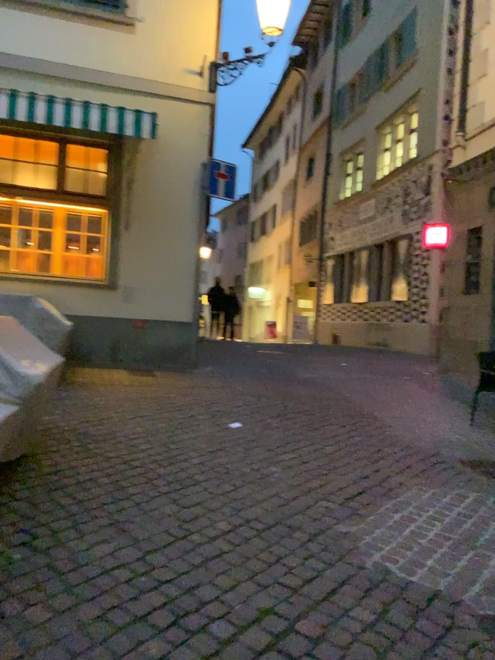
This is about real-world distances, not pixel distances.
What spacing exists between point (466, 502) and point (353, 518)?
3.15ft

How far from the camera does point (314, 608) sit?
2279mm

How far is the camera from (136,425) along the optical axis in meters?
4.61

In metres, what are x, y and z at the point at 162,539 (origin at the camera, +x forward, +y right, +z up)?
(2.73, -0.42, -1.07)

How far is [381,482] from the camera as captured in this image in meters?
3.91

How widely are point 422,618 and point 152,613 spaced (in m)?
1.12

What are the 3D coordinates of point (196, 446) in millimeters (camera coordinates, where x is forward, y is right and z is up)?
(4266, -392, -956)

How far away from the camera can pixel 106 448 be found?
3.95 meters

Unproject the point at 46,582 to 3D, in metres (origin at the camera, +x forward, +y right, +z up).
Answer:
(2.25, -0.82, -1.06)

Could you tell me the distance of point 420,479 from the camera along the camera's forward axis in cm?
407

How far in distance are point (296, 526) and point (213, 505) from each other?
50 centimetres

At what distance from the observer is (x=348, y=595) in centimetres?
240

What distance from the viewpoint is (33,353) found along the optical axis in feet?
11.3

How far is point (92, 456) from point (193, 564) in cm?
149

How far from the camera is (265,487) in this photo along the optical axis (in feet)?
11.7

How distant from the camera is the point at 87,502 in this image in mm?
3035
